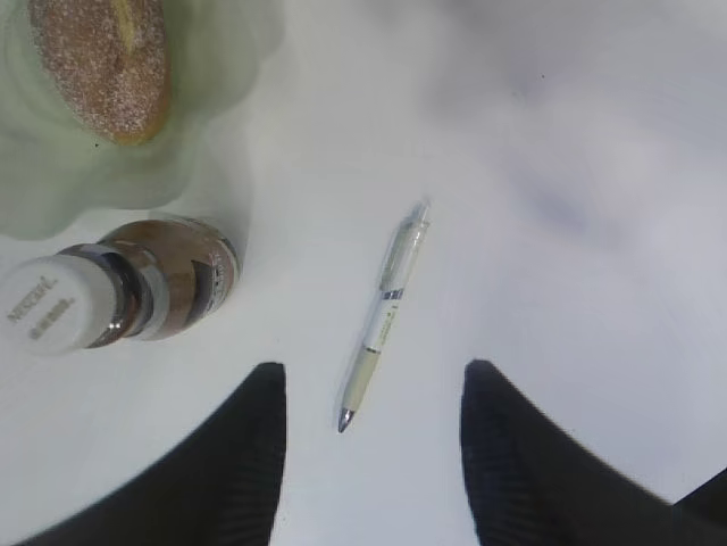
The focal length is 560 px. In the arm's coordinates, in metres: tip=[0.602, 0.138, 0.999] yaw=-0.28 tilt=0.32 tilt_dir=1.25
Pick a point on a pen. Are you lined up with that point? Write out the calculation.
Pen: at (384, 317)
Spot straight below the gripper: (364, 287)
Offset right in the picture: about 0.012 m
Offset up in the picture: about -0.017 m
Picture right, in the arm's axes = (cos(yaw), sin(yaw)) = (cos(-0.28), sin(-0.28)) = (0.961, -0.276)
Picture up, in the arm's axes = (-sin(yaw), cos(yaw)) = (0.276, 0.961)
Move = offset right * picture right + offset up * picture up = 0.012 * (0.961, -0.276) + (-0.017) * (0.276, 0.961) = (0.007, -0.020) m
Goal = tip + move = (0.602, 0.138) + (0.007, -0.020) = (0.609, 0.118) m
Length of the move = sqrt(0.007^2 + (-0.020)^2) = 0.021 m
Lined up (within 0.02 m)? 0.021 >= 0.02, so no
